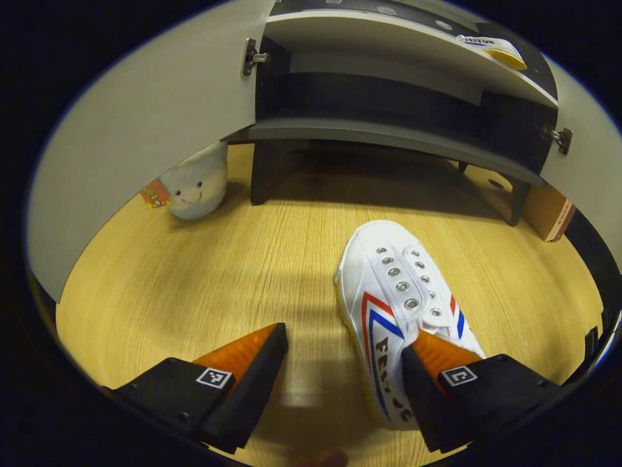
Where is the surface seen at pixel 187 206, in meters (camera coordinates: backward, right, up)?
(-0.192, -0.132, 0.033)

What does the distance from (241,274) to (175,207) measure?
0.370 ft

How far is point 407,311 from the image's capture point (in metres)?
0.101

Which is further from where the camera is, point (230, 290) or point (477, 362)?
point (230, 290)

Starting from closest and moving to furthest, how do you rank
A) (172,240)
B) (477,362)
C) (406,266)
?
1. (477,362)
2. (406,266)
3. (172,240)

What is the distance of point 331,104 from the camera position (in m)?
0.373

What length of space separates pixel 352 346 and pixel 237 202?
212 millimetres

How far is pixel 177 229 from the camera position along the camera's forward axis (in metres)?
0.206

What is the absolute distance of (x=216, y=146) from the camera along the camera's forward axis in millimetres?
171

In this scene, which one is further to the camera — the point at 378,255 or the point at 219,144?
the point at 219,144

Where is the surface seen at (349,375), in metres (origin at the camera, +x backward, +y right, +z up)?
(-0.104, 0.022, -0.106)

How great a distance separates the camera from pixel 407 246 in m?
0.139

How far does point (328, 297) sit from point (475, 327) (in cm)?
12.8

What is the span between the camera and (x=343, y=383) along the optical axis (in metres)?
0.100

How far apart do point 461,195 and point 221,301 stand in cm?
34.8

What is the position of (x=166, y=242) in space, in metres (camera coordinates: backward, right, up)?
(-0.191, -0.163, -0.010)

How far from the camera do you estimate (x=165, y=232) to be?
20.2cm

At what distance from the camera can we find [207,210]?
0.214m

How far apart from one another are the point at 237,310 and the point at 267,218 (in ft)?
0.370

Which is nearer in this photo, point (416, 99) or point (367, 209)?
point (367, 209)

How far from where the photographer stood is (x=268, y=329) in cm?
11.9

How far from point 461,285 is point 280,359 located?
16.3 cm

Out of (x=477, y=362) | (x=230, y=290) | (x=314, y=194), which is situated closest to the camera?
(x=477, y=362)
